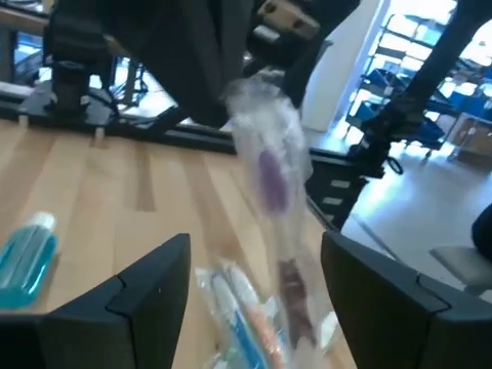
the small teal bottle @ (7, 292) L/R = left
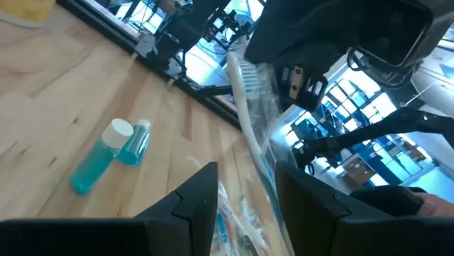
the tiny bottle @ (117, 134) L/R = left
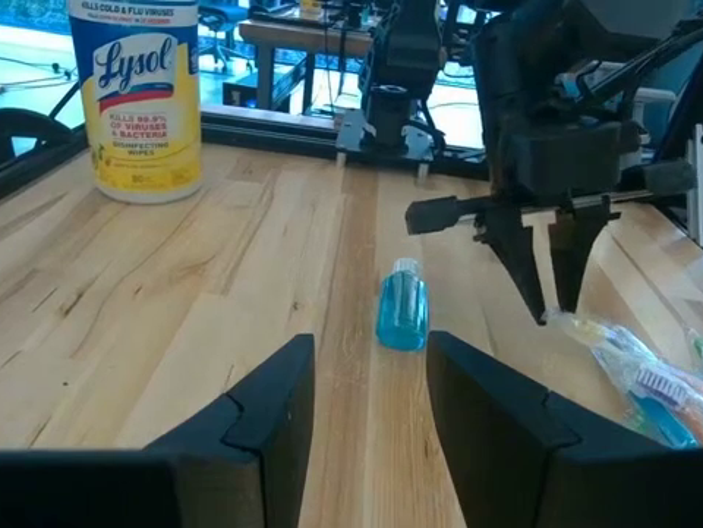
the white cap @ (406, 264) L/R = right
